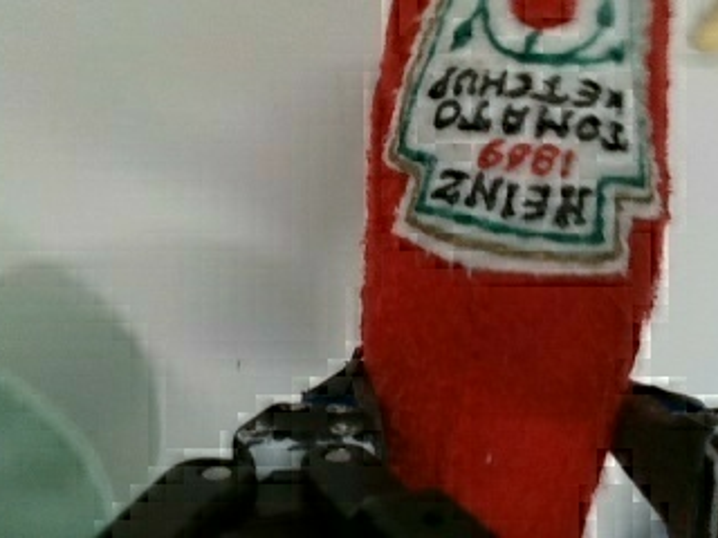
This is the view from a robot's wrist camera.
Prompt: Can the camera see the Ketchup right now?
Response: yes

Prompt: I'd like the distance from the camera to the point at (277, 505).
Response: 104 millimetres

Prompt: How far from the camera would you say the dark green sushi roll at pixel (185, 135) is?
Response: dark green sushi roll not visible

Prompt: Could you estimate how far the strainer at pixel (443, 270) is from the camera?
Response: not in the image

